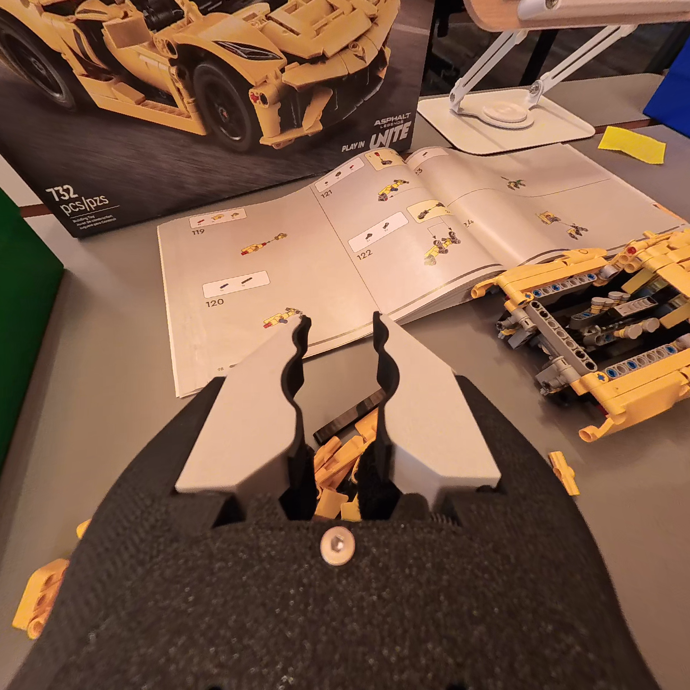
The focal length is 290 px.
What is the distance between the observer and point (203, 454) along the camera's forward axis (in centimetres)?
6.9

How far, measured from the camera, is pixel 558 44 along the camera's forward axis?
93.69 inches

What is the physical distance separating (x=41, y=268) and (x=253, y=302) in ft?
0.53

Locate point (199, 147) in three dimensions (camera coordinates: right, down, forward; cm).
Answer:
(-13.2, -17.9, 26.2)

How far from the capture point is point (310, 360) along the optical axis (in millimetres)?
216

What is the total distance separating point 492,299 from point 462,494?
8.96 inches

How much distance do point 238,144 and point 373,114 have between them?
152 mm

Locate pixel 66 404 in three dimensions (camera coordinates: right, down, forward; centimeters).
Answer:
(-18.5, 4.0, 19.2)

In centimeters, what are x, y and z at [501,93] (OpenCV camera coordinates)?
(25.4, -40.7, 46.9)

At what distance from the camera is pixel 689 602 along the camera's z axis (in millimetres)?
149

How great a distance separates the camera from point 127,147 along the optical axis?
0.782ft

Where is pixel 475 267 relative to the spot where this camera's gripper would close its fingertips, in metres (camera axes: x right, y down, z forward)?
(0.100, -0.045, 0.069)

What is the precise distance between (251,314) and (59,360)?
137mm

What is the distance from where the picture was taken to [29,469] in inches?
6.76

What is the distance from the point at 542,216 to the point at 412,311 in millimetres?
202

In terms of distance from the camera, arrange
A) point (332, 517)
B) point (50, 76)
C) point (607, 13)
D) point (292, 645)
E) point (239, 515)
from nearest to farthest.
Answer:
point (292, 645)
point (239, 515)
point (332, 517)
point (50, 76)
point (607, 13)

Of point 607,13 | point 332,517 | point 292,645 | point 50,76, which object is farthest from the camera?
point 607,13

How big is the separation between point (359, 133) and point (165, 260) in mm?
248

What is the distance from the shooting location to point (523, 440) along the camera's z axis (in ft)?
0.24

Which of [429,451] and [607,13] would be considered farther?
[607,13]

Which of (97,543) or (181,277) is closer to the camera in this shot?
(97,543)

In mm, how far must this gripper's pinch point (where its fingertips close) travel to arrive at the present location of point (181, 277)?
176

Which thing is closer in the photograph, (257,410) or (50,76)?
(257,410)

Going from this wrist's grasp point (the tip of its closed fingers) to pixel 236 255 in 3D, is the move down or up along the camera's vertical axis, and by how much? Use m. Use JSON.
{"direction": "up", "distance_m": 0.067}

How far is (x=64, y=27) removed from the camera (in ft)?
0.60

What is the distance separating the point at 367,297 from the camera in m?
0.24

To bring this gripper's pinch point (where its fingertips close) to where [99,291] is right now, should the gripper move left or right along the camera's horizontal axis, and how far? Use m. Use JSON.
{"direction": "left", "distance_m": 0.205}
